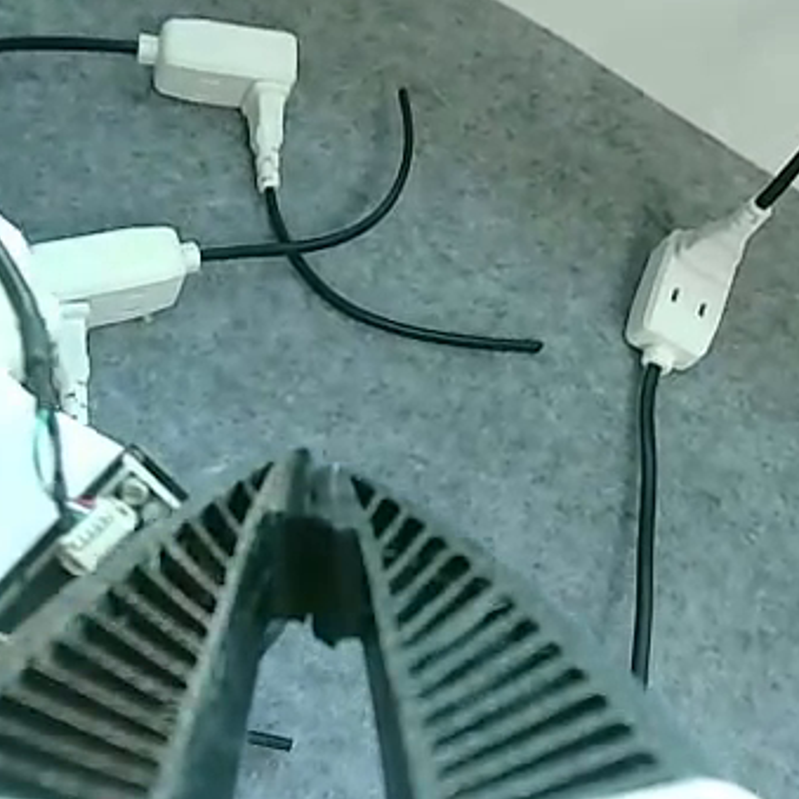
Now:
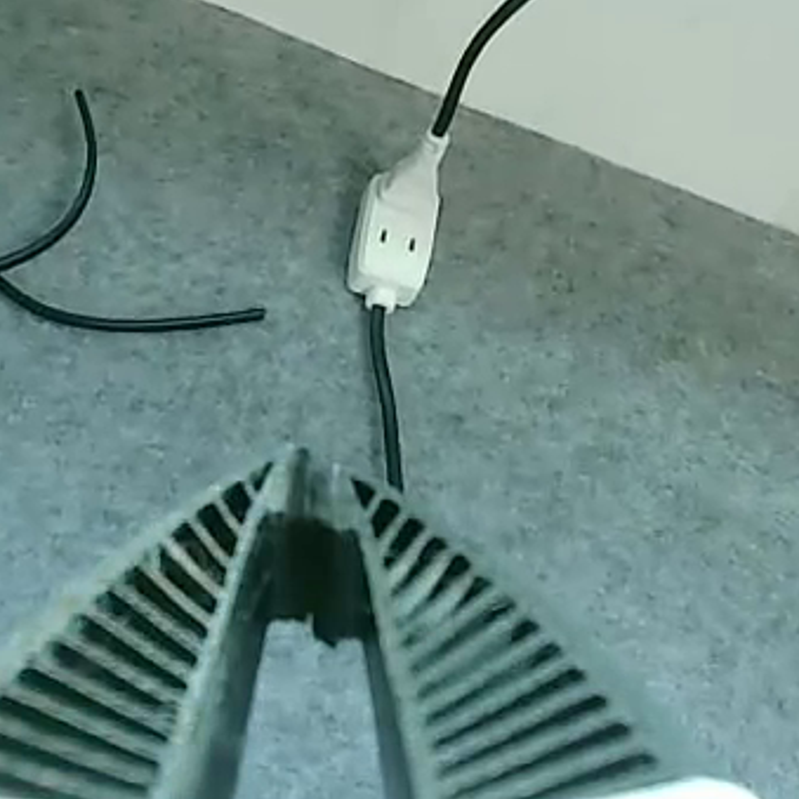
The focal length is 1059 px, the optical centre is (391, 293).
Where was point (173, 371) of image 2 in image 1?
[444, 385]
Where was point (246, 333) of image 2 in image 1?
[519, 363]
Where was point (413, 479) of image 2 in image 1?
[660, 552]
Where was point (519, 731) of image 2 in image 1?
on the gripper
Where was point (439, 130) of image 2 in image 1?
[763, 203]
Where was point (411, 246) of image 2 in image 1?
[701, 310]
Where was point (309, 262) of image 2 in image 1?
[590, 304]
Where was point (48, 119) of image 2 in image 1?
[366, 110]
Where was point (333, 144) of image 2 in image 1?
[632, 189]
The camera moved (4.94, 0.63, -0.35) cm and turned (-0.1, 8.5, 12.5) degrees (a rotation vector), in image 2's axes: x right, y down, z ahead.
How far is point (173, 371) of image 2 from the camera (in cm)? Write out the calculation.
Match in image 1: (444, 385)
Lens distortion: small
With the camera's turn undone = (444, 385) rotated by (0.1, -8.5, -12.5) degrees = (306, 387)
Shift in x = 306 - 173 = 133 px
Pixels from centre = 306 - 391 = -85 px
Depth = (focal length * move right - pixels from centre * move ahead) / shift = (1059 * 4.94 - (-85) * (-0.35)) / 133 = (5231.46 - 29.75) / 133 = 5201.71 / 133 = 39.1 cm
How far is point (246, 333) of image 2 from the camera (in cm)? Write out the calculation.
Match in image 1: (519, 363)
Lens distortion: small
With the camera's turn undone = (519, 363) rotated by (0.1, -8.5, -12.5) degrees = (374, 348)
Shift in x = 374 - 246 = 128 px
Pixels from centre = 374 - 391 = -17 px
Depth = (focal length * move right - pixels from centre * move ahead) / shift = (1059 * 4.94 - (-17) * (-0.35)) / 128 = (5231.46 - 5.95) / 128 = 5225.51 / 128 = 40.8 cm
